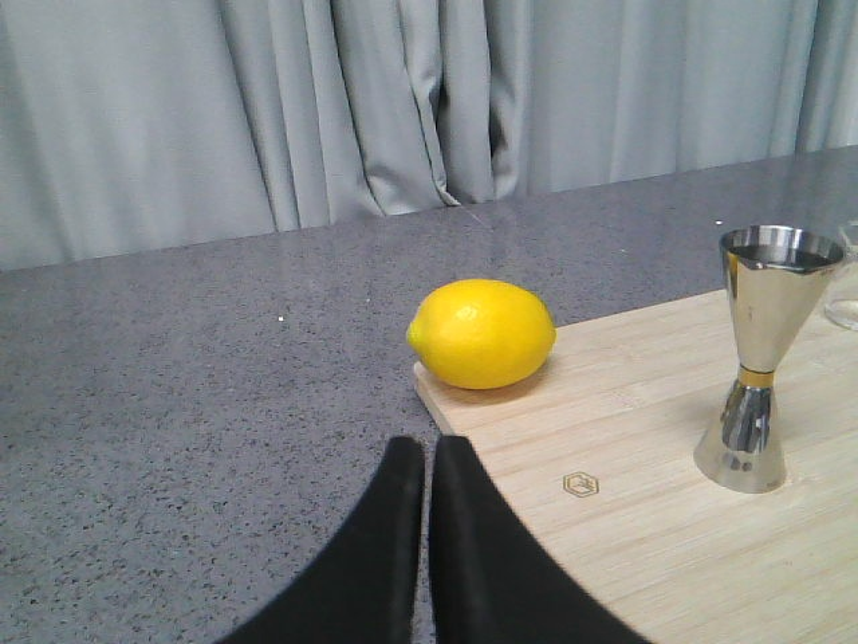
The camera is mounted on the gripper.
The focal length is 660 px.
### Compute the depth of the lemon in camera coordinates. Answer in centimeters. No need to be exact.
around 35 cm

### Teleop here, how wide is the lemon so I can set the jaws? Answer in centimeters. No need to be exact.
around 8 cm

